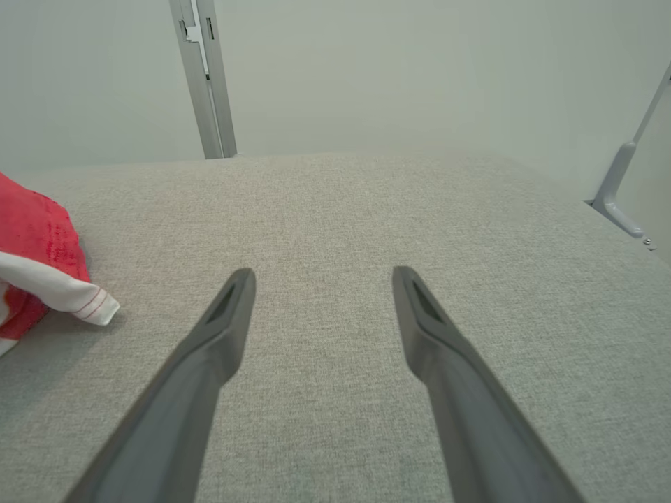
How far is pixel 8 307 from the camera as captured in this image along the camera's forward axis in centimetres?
17.4

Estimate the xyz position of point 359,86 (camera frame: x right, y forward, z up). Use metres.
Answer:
(0.041, 0.602, 0.291)

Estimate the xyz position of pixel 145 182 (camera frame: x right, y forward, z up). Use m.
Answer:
(-0.199, 0.342, 0.072)

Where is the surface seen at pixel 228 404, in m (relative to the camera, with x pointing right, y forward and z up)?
(-0.055, 0.172, -0.078)

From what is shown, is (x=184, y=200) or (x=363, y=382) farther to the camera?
(x=184, y=200)

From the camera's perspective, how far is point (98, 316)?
189 mm

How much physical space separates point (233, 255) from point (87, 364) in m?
0.114

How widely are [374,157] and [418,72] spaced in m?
0.295

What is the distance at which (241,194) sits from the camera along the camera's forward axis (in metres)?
0.325

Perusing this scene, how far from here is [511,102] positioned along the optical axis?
66.4cm

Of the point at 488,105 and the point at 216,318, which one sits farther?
the point at 488,105

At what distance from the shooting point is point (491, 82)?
635mm

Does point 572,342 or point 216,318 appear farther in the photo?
point 572,342

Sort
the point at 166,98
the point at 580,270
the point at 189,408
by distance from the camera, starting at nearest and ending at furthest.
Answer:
the point at 189,408 < the point at 580,270 < the point at 166,98

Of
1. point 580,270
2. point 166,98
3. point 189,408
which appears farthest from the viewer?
point 166,98

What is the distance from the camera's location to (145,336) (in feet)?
0.646

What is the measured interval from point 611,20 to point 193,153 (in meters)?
0.784

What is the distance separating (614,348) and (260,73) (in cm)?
58.6

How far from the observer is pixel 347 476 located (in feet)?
0.508

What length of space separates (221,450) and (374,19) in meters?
0.616

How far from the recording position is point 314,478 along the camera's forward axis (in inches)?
6.02

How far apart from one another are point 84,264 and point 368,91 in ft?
1.775

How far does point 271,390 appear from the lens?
7.06 inches
